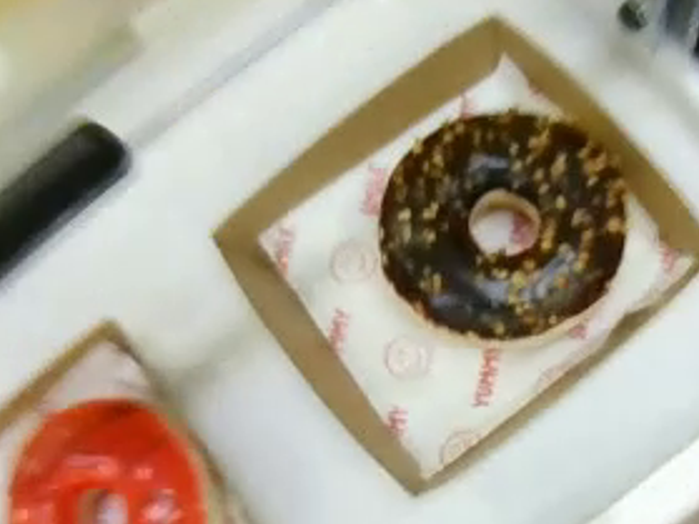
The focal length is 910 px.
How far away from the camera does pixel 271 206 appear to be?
14.28 inches

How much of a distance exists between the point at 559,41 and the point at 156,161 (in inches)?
7.22

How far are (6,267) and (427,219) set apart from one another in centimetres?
18.4

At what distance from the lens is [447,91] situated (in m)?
0.36

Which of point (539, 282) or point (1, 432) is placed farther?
point (1, 432)

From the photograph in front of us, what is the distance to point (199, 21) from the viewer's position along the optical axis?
40.4 centimetres

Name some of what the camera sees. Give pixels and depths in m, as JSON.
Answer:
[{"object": "red donut", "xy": [101, 515], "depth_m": 0.339}]

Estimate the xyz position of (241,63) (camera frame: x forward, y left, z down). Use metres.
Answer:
(0.403, 0.049, -0.089)

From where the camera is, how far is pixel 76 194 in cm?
17.6

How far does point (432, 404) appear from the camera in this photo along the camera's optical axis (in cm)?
34.1

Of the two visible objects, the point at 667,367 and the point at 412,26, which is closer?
the point at 667,367

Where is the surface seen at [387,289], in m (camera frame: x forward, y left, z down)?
(0.357, -0.015, 0.011)

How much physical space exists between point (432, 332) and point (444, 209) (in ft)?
0.17

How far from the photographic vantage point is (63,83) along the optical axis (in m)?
0.40

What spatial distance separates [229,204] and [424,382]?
116 mm

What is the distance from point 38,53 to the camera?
0.39m

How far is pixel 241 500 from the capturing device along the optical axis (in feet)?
1.16
